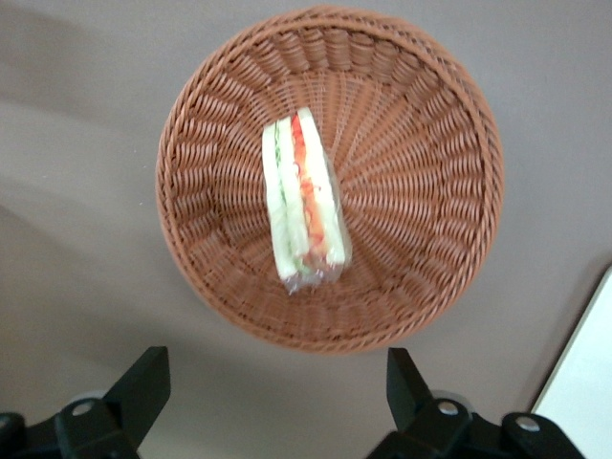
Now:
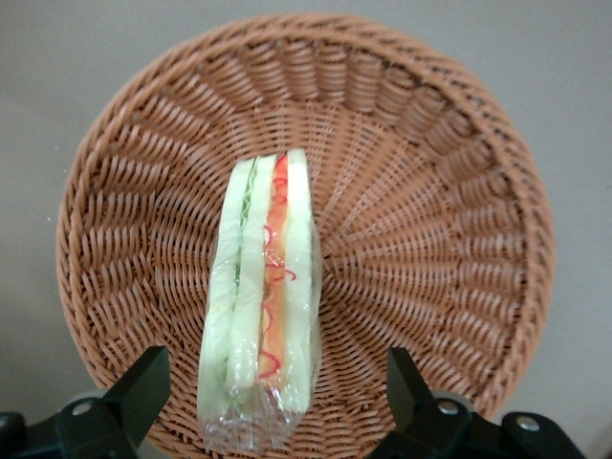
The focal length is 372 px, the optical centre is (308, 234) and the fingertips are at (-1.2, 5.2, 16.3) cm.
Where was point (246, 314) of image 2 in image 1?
[295, 215]
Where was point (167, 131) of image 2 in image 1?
[212, 118]
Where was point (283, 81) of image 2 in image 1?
[283, 62]
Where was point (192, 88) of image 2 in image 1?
[223, 83]
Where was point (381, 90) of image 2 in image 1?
[352, 51]
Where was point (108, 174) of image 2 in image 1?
[181, 157]
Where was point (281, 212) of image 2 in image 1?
[302, 151]
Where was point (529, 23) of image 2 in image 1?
out of view
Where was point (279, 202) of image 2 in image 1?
[299, 146]
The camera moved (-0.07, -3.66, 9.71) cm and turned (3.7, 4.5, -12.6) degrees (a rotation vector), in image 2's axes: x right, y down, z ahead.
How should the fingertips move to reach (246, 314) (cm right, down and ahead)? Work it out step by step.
In image 1: (295, 215)
Lens distortion: small
Corrected for the turn = (295, 215) rotated by (-3.7, -4.5, 12.6) degrees = (268, 233)
Parallax in y = 233 − 314 = -81 px
Pixels from centre = 233 − 234 = -1 px
Depth = (focal length × move down − pixels from centre × move ahead) / parallax = (372 × (-3.66) − (-1) × 9.71) / (-81) = (-1361.52 − (-9.71)) / (-81) = -1351.81 / (-81) = 16.7 cm
Right of the camera = (x − centre x) × depth / focal length = (246 − 308) × 16.7 / 372 = -2.8 cm
Down from the camera = (y − centre y) × depth / focal length = (314 − 234) × 16.7 / 372 = 3.6 cm
From the fingertips = (right, down, depth) − fingertips = (-2.8, 3.6, 16.7) − (-1.2, 5.2, 16.3) = (-1.6, -1.6, 0.4) cm
If I closed now, would that point be between the fingertips? maybe
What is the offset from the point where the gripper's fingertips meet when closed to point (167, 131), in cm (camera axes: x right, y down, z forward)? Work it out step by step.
In image 1: (212, 118)
Lens distortion: small
Corrected for the turn = (212, 118) rotated by (-3.7, -4.5, 12.6) degrees = (208, 120)
Parallax in x = 208 − 167 = 41 px
Pixels from centre = 208 − 308 = -100 px
Depth = (focal length × move right − pixels from centre × move ahead) / parallax = (372 × (-0.07) − (-100) × 9.71) / 41 = (-26.04 − (-971)) / 41 = 944.96 / 41 = 23.0 cm
Right of the camera = (x − centre x) × depth / focal length = (167 − 308) × 23.0 / 372 = -8.7 cm
Down from the camera = (y − centre y) × depth / focal length = (131 − 234) × 23.0 / 372 = -6.4 cm
From the fingertips = (right, down, depth) − fingertips = (-8.7, -6.4, 23.0) − (-1.2, 5.2, 16.3) = (-7.5, -11.6, 6.7) cm
If I closed now, would that point be between the fingertips? no
